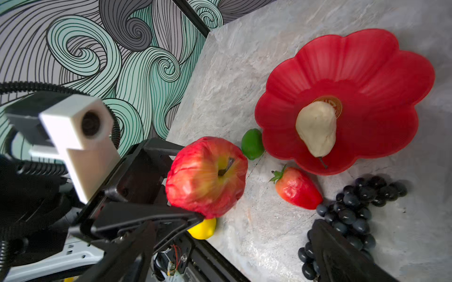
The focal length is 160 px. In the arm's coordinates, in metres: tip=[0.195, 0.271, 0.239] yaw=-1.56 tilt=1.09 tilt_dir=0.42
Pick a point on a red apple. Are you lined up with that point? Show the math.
Red apple: at (209, 167)
Going straight down, the gripper lands at: (316, 227)
Error right in the image ~ -0.017 m
Error up in the image ~ 0.037 m
Image right, in the arm's axes = (cos(yaw), sin(yaw)) = (cos(-1.56), sin(-1.56)) = (0.011, -1.000)
Image up, in the arm's axes = (-sin(yaw), cos(yaw)) = (1.000, 0.011)
Move = error right * image right + error up * image up = -0.017 * (0.011, -1.000) + 0.037 * (1.000, 0.011) = (0.037, 0.017) m
Goal = tip + move = (0.195, 0.271) + (0.037, 0.017) = (0.232, 0.288) m
Distance to move = sqrt(0.037**2 + 0.017**2) = 0.041 m
Lined up (within 0.02 m)? 0.041 >= 0.02, so no
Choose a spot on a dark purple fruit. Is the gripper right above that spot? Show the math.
Dark purple fruit: at (368, 193)
Going straight down, the gripper lands at: (316, 227)
Error right in the image ~ 0.079 m
Error up in the image ~ 0.037 m
Image right, in the arm's axes = (cos(yaw), sin(yaw)) = (cos(-1.56), sin(-1.56)) = (0.011, -1.000)
Image up, in the arm's axes = (-sin(yaw), cos(yaw)) = (1.000, 0.011)
Move = error right * image right + error up * image up = 0.079 * (0.011, -1.000) + 0.037 * (1.000, 0.011) = (0.038, -0.079) m
Goal = tip + move = (0.195, 0.271) + (0.038, -0.079) = (0.233, 0.192) m
Distance to move = sqrt(0.038**2 + (-0.079)**2) = 0.088 m
Lined up (within 0.02 m)? 0.088 >= 0.02, so no
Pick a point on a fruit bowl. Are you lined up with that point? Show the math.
Fruit bowl: at (353, 72)
Going straight down, the gripper lands at: (316, 227)
Error right in the image ~ 0.124 m
Error up in the image ~ 0.238 m
Image right, in the arm's axes = (cos(yaw), sin(yaw)) = (cos(-1.56), sin(-1.56)) = (0.011, -1.000)
Image up, in the arm's axes = (-sin(yaw), cos(yaw)) = (1.000, 0.011)
Move = error right * image right + error up * image up = 0.124 * (0.011, -1.000) + 0.238 * (1.000, 0.011) = (0.239, -0.121) m
Goal = tip + move = (0.195, 0.271) + (0.239, -0.121) = (0.434, 0.150) m
Distance to move = sqrt(0.239**2 + (-0.121)**2) = 0.268 m
Lined up (within 0.02 m)? 0.268 >= 0.02, so no
